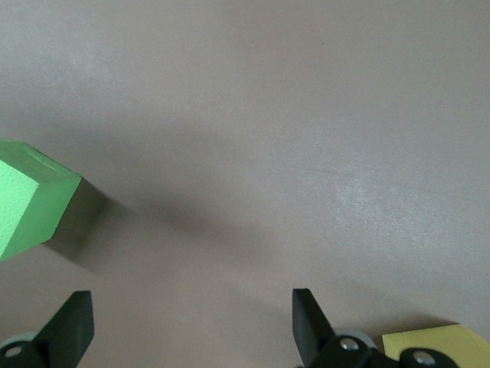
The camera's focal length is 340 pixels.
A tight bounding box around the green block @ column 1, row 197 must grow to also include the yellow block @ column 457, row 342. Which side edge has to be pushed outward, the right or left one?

right

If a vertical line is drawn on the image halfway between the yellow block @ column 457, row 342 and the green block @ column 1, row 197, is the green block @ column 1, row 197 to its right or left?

left

